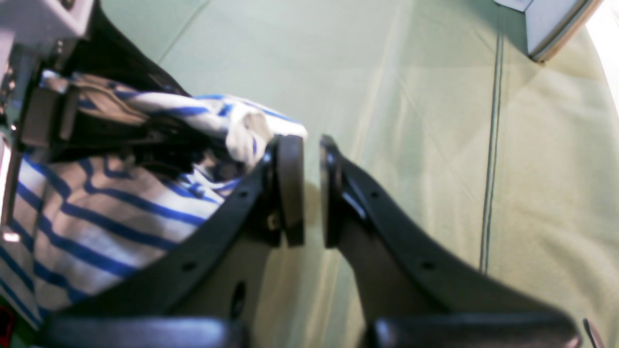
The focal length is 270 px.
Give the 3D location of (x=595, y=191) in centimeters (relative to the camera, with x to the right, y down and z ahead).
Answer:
(30.7, 1.9, 28.1)

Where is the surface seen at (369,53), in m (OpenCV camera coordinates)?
(0.074, -0.151, 0.331)

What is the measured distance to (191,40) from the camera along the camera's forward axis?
30.7 centimetres

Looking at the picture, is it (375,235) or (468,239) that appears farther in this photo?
(468,239)

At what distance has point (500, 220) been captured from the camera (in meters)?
0.259

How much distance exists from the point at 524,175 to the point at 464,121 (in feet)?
0.274

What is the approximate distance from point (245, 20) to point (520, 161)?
0.362 m

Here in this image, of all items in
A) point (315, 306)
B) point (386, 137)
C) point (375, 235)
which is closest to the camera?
point (375, 235)

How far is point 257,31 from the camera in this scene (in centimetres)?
32.5

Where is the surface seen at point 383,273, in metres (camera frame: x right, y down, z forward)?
(0.018, 0.025, 0.067)

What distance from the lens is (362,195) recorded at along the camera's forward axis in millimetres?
82

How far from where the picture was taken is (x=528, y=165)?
0.288m

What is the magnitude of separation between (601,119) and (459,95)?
0.190m

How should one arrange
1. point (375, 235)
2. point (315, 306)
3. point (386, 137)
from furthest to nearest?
point (386, 137) → point (315, 306) → point (375, 235)

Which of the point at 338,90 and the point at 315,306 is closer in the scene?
the point at 315,306

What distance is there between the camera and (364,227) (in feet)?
0.252

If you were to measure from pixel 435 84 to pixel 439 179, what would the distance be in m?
0.129

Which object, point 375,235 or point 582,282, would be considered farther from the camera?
point 582,282

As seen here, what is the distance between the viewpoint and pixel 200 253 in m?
0.062

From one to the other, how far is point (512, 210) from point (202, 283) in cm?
30.9

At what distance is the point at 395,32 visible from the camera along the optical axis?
354 mm

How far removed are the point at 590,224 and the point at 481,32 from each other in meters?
0.278

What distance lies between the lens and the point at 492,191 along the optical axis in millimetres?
272
